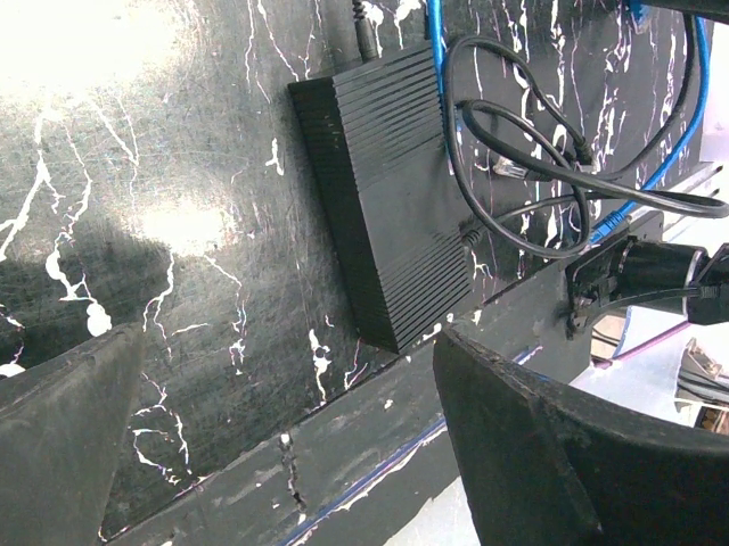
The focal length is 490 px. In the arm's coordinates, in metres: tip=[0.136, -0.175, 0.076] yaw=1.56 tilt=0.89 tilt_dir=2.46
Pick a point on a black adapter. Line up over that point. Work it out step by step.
Black adapter: at (368, 108)
Where the gripper would land: (184, 290)
Error right in the image ≈ 0.075 m
Error up in the image ≈ 0.075 m
Image right, in the arm's axes = (cos(yaw), sin(yaw)) = (cos(1.56), sin(1.56)) = (0.011, 1.000)
Image up, in the arm's axes = (-sin(yaw), cos(yaw)) = (-1.000, 0.011)
Move = error right × image right + error up × image up = 0.075 × (0.011, 1.000) + 0.075 × (-1.000, 0.011) = (-0.074, 0.076) m
New position = tip + move = (0.136, -0.175) + (-0.074, 0.076) = (0.062, -0.099) m
Distance to move = √((-0.074)² + 0.076²) = 0.106 m
Already lined up (within 0.02 m)? 0.106 ≥ 0.02, so no
